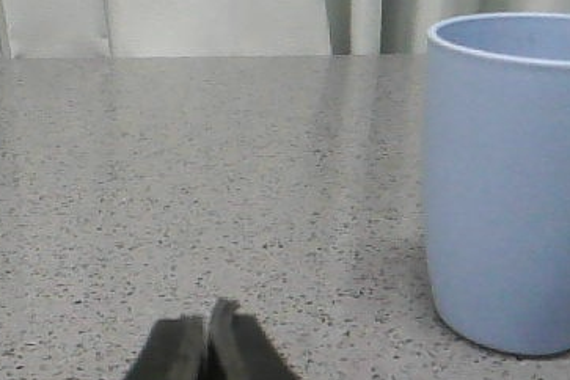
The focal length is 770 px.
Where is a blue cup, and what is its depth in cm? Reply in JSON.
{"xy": [553, 105], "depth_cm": 21.7}
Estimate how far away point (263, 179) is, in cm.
41.4
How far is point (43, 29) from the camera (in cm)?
66.2
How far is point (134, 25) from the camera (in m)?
0.67
